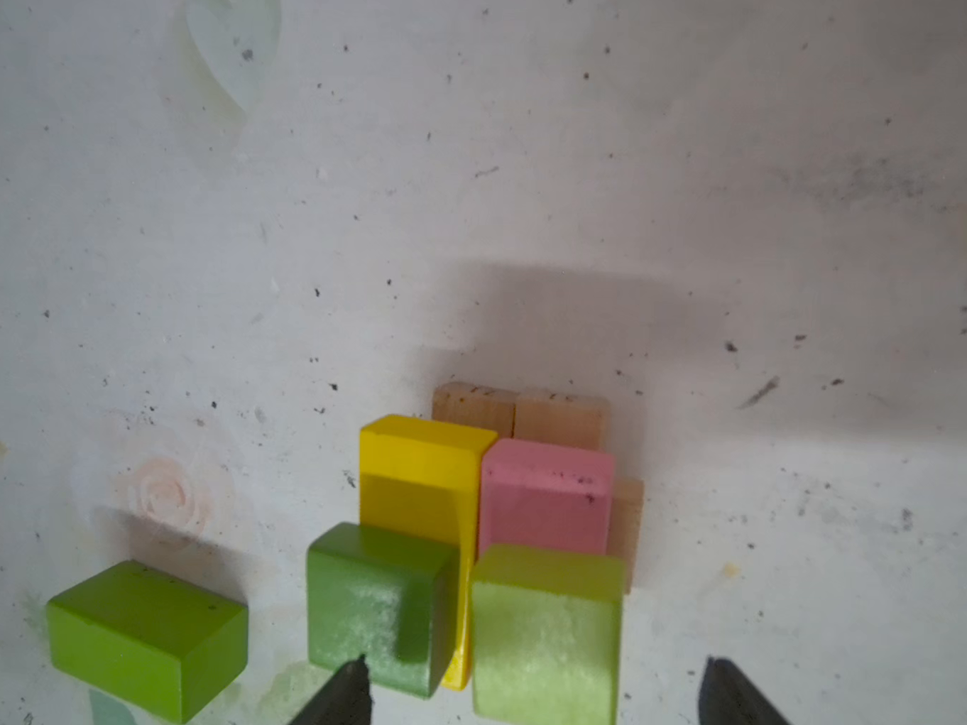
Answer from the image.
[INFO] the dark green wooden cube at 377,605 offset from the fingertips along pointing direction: 1 cm
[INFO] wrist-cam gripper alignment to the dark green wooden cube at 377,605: left: 3 cm; up: 1 cm
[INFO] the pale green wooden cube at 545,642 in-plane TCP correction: right: 0 cm; up: 1 cm
